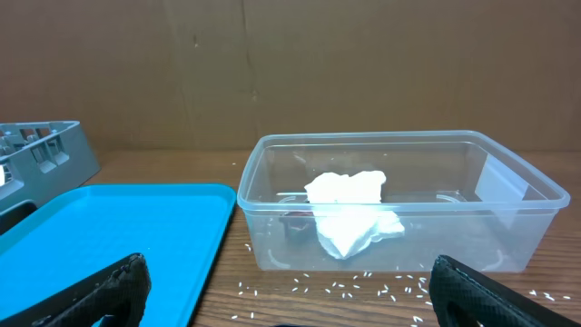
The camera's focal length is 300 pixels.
Prompt: In three-dimensional space, how far apart are the surface at (530, 203) and the surface at (417, 185)?
Response: roughly 197 mm

Prompt: depth of the surface at (417, 185)
Response: roughly 460 mm

Prompt: What's the camera's distance to the surface at (530, 203)?
Response: roughly 263 mm

Prompt: Work out how far the surface at (524, 74) is from the camera's viewpoint.
Response: roughly 521 mm

Prompt: Is the gap between the camera and the surface at (125, 212) smaller than 300 mm? Write 1 for yes and 0 for no.
Response: 0

